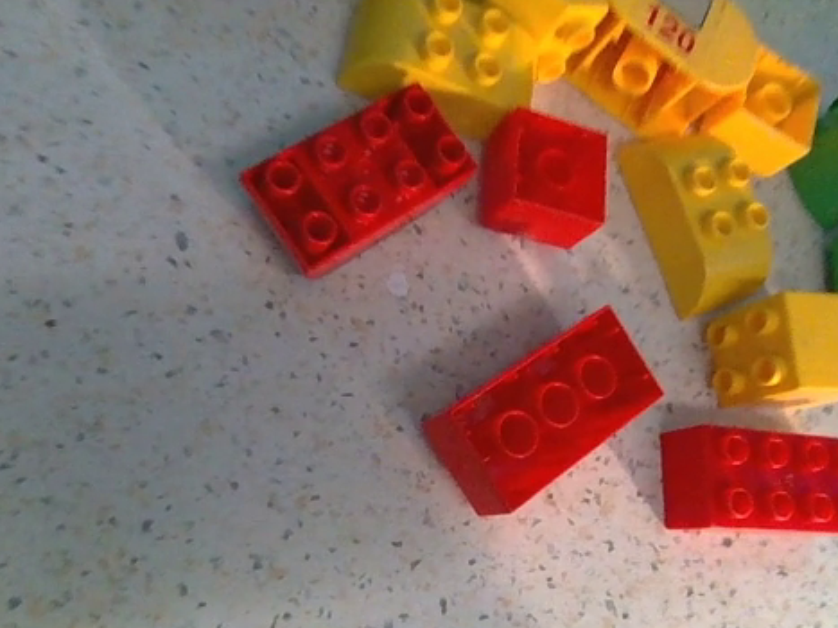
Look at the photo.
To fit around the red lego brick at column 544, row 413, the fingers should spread 3 cm.
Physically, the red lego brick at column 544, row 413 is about 7 cm in length.
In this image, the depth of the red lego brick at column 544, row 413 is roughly 19 cm.
